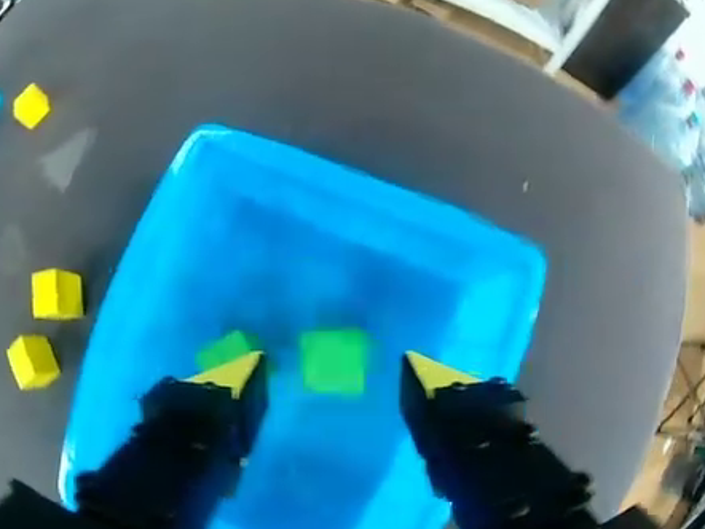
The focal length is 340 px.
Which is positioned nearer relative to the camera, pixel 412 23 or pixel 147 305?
pixel 147 305

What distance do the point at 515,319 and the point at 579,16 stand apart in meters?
1.375

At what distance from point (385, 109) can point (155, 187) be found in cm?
17.2

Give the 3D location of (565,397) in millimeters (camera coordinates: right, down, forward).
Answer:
(147, 96, 187)

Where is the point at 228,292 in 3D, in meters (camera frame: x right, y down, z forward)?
(-0.071, 0.017, 0.186)

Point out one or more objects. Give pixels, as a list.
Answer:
- green cube [334,360]

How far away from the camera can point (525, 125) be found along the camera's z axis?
0.727 feet

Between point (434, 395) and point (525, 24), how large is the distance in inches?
56.84

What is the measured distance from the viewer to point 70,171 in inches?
7.99

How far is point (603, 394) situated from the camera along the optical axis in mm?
188

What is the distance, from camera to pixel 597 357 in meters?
0.192

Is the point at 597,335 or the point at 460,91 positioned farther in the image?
the point at 460,91

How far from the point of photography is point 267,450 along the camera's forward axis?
0.171 meters

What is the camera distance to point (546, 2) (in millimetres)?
959

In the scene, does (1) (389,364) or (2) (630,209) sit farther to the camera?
(2) (630,209)

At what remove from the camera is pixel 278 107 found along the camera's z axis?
0.216 metres

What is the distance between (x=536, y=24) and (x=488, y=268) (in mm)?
1407

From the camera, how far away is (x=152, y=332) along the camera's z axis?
6.15 inches
